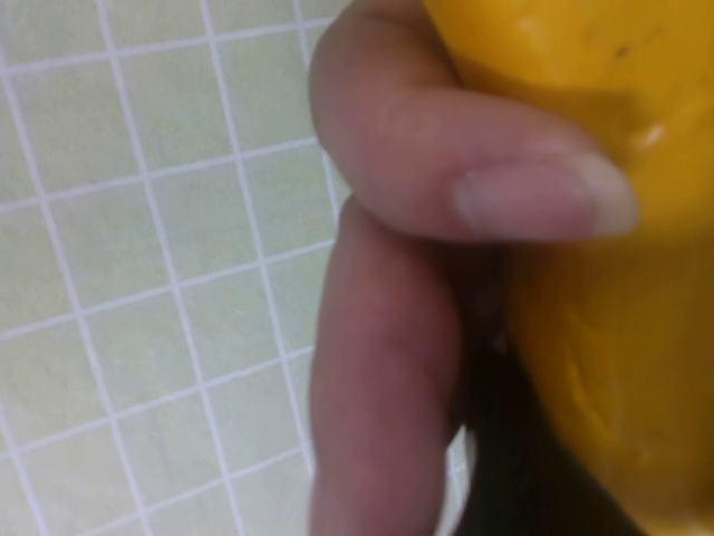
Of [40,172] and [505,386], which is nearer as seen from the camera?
[505,386]

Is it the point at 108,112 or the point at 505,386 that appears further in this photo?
the point at 108,112

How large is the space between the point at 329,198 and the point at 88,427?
0.176m

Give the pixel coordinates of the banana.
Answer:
(602, 324)

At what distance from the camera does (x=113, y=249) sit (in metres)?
0.334

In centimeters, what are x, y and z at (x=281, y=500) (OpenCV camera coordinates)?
(-4.1, 12.2, 37.9)

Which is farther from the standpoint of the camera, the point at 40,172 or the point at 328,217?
the point at 328,217

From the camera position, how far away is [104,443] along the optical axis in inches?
13.20

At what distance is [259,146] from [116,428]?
0.163 metres

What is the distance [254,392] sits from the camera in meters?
0.372

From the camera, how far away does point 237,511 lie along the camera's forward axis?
0.367 meters

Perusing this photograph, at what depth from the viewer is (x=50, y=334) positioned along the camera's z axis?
0.322 meters

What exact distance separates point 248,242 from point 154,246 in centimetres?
5.0

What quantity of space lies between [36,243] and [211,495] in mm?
155

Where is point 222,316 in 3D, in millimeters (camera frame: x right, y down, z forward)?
(-71, 18, 362)

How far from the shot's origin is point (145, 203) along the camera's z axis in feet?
1.118

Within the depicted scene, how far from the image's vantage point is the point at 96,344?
0.331 m

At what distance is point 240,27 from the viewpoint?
1.189 feet
